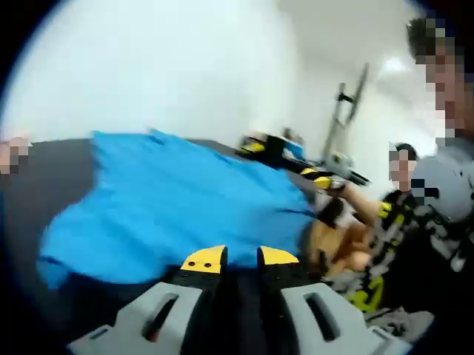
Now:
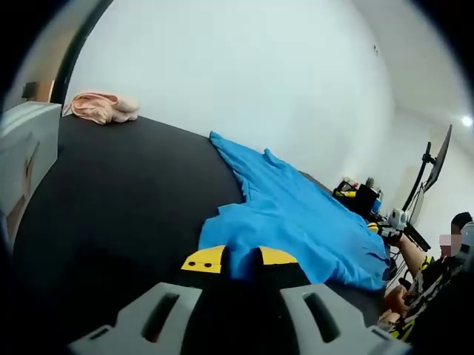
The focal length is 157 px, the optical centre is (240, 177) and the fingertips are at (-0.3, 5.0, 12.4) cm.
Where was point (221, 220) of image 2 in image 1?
[66, 220]
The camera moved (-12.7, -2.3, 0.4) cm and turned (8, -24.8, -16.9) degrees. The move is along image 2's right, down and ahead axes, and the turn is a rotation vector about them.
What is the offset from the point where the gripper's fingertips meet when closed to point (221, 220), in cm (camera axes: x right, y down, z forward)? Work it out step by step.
In image 1: (66, 220)
Lens distortion: too large to triangulate
Depth by eye ≈ 15.2 cm
Right of the camera = (x − centre x) × depth / focal length = (221 − 240) × 15.2 / 157 = -1.8 cm
Down from the camera = (y − centre y) × depth / focal length = (220 − 177) × 15.2 / 157 = 4.2 cm
From the fingertips = (right, down, depth) − fingertips = (-1.8, 4.2, 15.2) − (-0.3, 5.0, 12.4) = (-1.5, -0.8, 2.8) cm
Between the fingers? no
